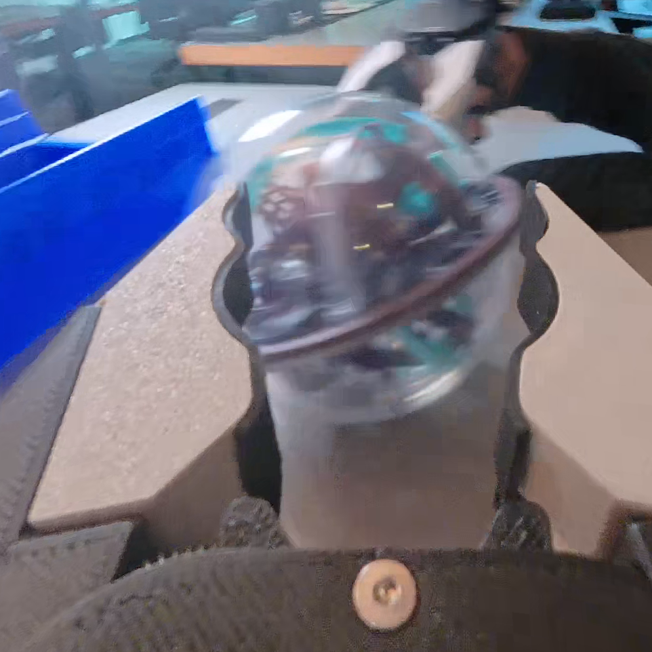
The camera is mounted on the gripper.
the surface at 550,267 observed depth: 9.6 cm
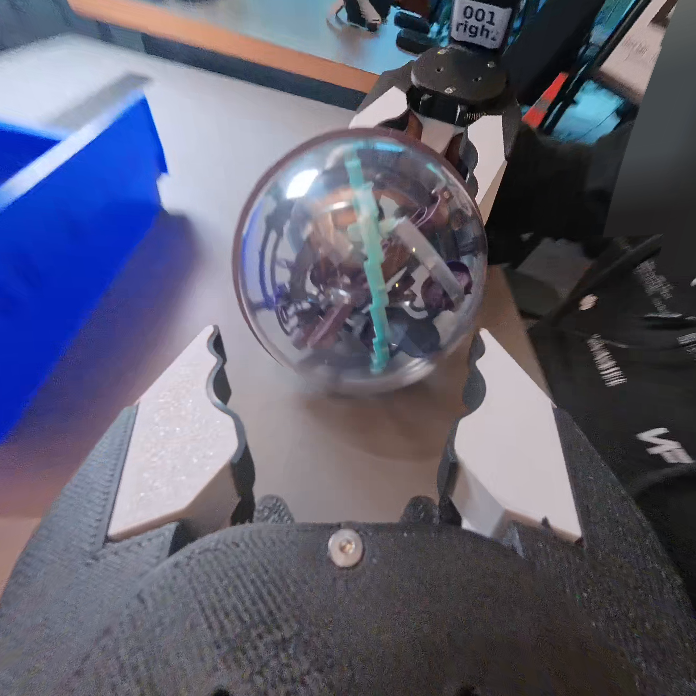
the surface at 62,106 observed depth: 40.3 cm
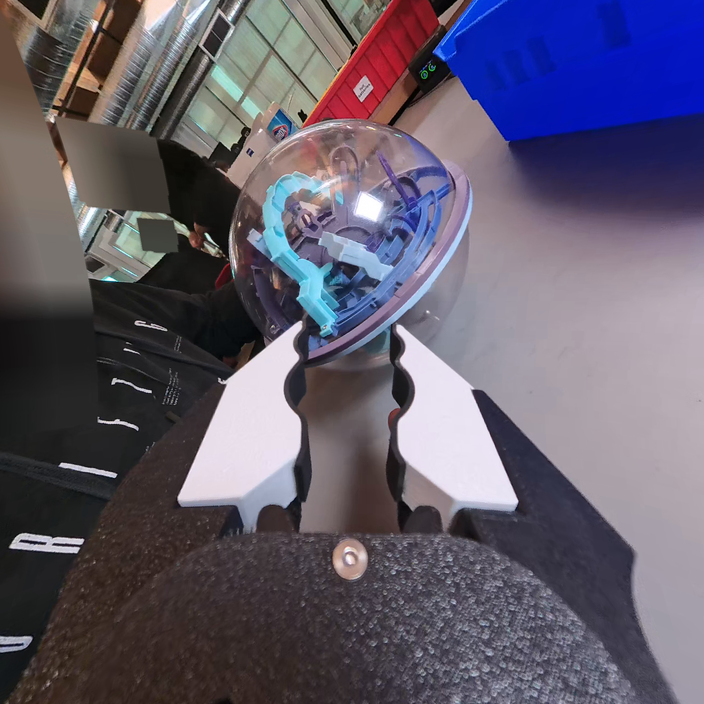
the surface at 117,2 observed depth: 370.4 cm
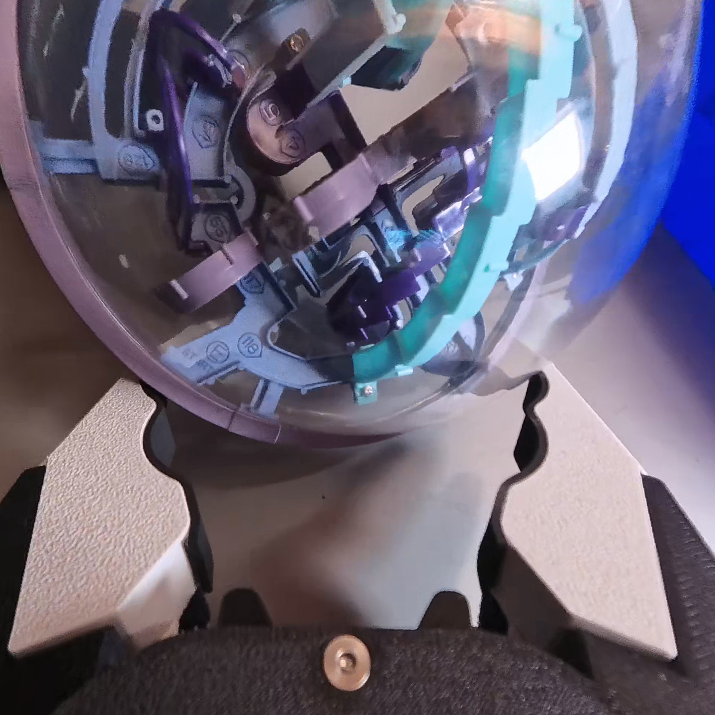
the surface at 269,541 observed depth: 14.1 cm
